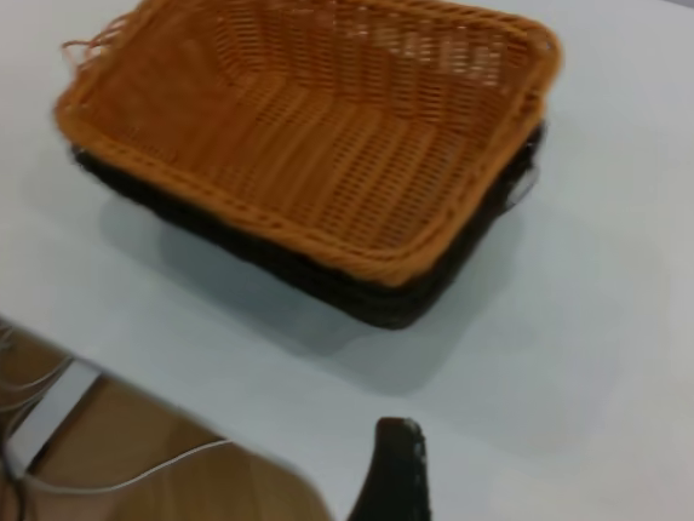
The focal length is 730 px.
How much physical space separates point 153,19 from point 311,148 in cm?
16.1

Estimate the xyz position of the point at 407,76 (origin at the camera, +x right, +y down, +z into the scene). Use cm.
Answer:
(4.8, -14.5, 58.5)

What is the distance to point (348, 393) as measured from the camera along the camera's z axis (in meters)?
0.508

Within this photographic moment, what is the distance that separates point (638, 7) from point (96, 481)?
1.436 meters

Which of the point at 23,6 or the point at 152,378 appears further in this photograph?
the point at 23,6

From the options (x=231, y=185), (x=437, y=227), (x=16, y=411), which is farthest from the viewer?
(x=16, y=411)

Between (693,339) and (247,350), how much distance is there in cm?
31.1

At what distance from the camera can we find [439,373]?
20.19 inches

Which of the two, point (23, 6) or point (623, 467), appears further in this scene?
point (23, 6)

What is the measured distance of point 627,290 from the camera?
0.543 m

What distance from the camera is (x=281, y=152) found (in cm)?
61.2

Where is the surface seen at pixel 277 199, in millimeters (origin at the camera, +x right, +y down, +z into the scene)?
(-55, -49, 587)

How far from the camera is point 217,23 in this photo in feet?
2.069

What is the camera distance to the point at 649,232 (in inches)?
22.40

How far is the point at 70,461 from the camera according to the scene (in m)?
1.655

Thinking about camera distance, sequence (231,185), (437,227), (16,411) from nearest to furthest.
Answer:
(437,227) → (231,185) → (16,411)

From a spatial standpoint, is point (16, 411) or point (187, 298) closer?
point (187, 298)

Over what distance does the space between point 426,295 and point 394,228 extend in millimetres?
118

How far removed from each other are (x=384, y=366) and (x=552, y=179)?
0.213 m

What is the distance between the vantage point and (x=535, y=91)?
0.476 m

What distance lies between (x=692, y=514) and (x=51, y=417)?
1548mm

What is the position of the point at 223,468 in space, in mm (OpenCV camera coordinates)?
(-271, 456, 1609)

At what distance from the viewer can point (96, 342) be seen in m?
0.540
